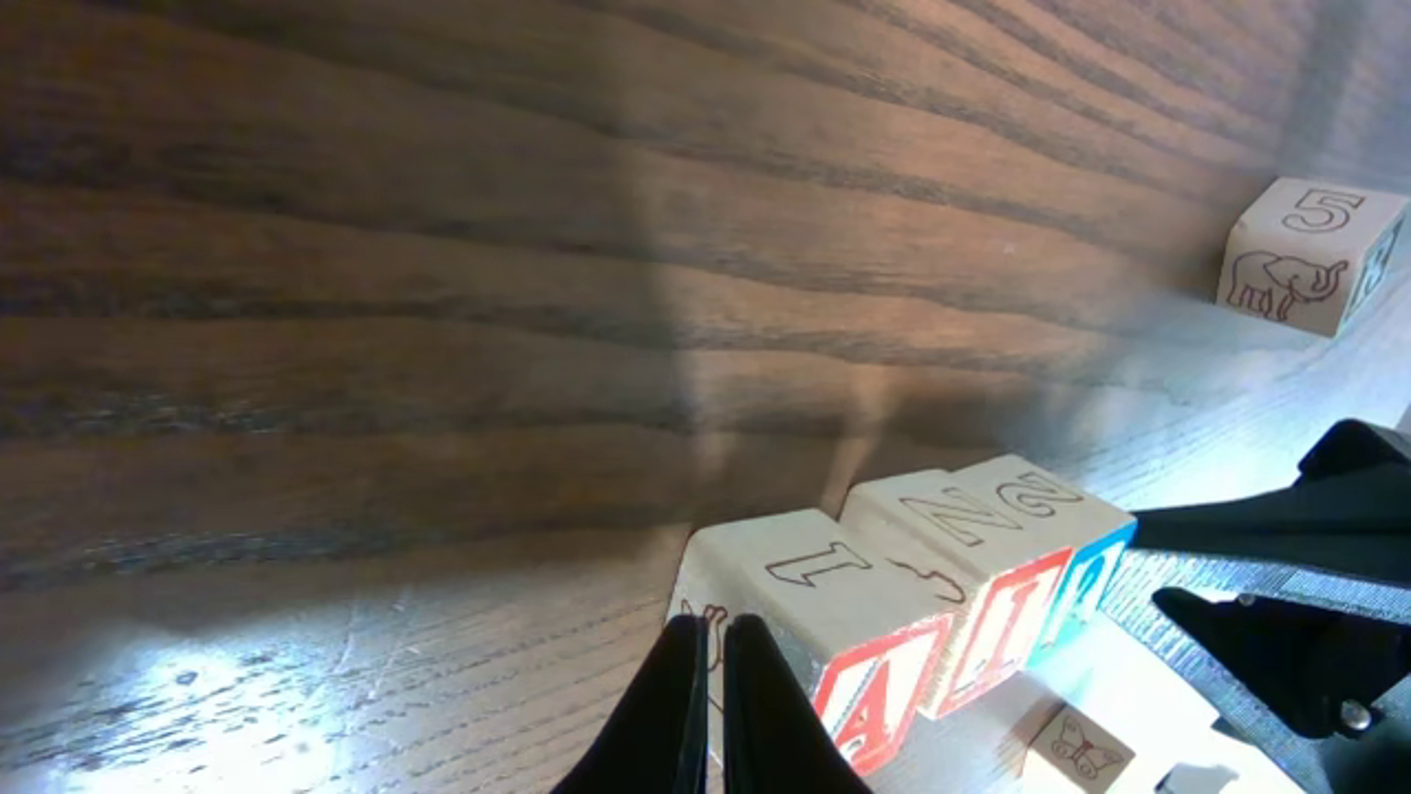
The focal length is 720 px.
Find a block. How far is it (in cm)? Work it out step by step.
Pixel: (1315, 234)
Edges: (1290, 325), (1329, 183)
Size in pixels = √((1329 - 1290)² + (325 - 183)²) = 147 px
Real size ≈ 4.0 cm
Depth = focal length × real size / size in pixels = 720 × 4.0 / 147 = 19.6 cm
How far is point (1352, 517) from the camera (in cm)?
15.3
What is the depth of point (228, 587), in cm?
7.0
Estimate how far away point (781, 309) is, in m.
0.101
